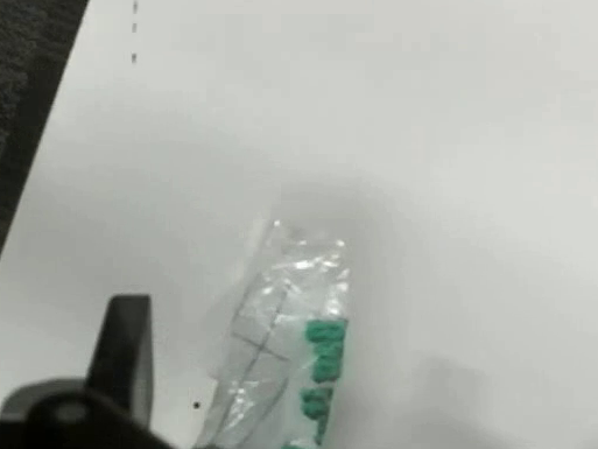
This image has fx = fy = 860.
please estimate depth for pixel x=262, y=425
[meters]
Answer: Pixel x=262, y=425 sits about 0.211 m away.
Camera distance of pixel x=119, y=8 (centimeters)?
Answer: Depth: 22.2 cm.
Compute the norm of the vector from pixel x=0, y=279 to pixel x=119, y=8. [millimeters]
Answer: 76 mm or so.
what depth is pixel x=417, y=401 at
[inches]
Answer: It's roughly 9.5 in from the lens.
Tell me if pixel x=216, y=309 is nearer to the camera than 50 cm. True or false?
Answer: True
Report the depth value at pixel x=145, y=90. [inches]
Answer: Estimated at 8.7 in.
